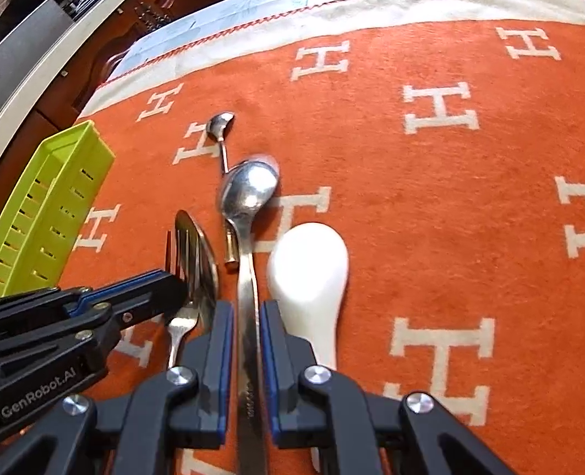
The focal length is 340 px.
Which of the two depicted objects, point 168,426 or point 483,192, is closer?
point 168,426

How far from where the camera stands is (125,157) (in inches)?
11.17

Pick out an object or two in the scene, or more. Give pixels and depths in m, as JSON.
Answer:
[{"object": "larger spoon", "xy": [249, 195], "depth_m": 0.190}, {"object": "white spoon", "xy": [312, 267], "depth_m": 0.150}]

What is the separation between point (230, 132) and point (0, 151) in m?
0.390

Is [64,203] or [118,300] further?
[64,203]

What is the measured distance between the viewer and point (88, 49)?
1.614ft

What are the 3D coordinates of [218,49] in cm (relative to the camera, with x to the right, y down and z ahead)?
(-7.6, -20.5, 32.1)

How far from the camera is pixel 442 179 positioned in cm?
16.3

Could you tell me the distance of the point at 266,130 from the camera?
0.226 meters

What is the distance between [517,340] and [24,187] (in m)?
0.438

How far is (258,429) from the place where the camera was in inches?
5.18

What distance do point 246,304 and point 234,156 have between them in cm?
11.1

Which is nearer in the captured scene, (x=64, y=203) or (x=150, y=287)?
(x=150, y=287)

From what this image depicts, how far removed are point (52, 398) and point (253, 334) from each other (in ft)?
0.304

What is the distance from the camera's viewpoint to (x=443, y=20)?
21.9 centimetres

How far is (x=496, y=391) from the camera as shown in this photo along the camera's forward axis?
0.109 meters

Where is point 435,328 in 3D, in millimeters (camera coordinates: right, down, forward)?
(62, 39, 133)

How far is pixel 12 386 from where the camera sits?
0.232ft
